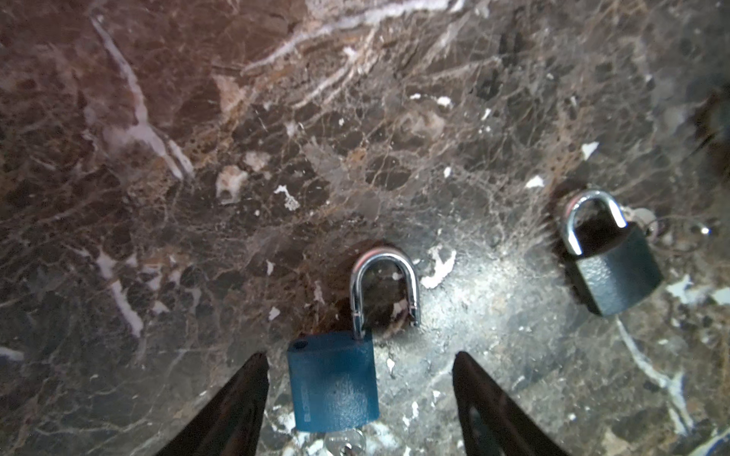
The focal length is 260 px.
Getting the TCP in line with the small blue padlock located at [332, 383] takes 1 cm to the left and 2 cm down.
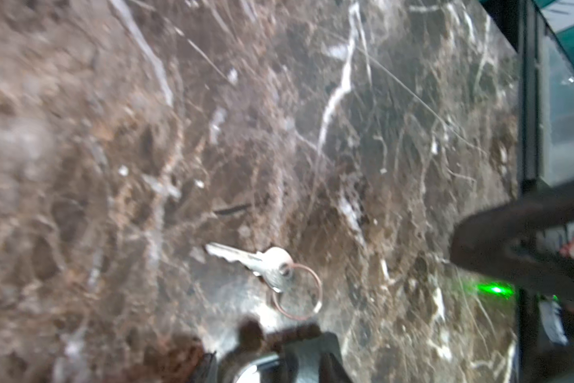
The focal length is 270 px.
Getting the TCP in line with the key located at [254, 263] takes 0 cm to the left and 2 cm up.
